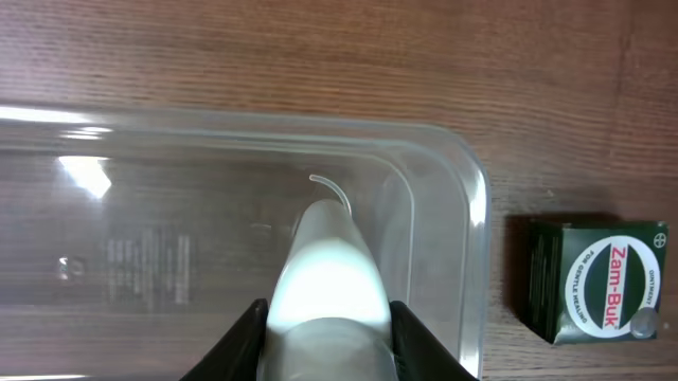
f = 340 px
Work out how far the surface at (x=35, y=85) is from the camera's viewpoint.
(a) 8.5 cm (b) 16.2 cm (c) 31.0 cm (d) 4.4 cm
(b)

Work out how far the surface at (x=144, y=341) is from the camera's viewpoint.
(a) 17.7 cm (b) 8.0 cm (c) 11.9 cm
(a)

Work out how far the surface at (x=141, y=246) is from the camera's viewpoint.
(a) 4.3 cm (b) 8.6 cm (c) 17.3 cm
(c)

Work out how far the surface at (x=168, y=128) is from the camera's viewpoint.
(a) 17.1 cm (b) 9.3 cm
(a)

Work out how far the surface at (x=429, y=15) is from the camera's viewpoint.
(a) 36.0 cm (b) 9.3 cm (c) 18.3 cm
(c)

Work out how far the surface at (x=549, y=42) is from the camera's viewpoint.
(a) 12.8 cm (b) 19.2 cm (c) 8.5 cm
(b)

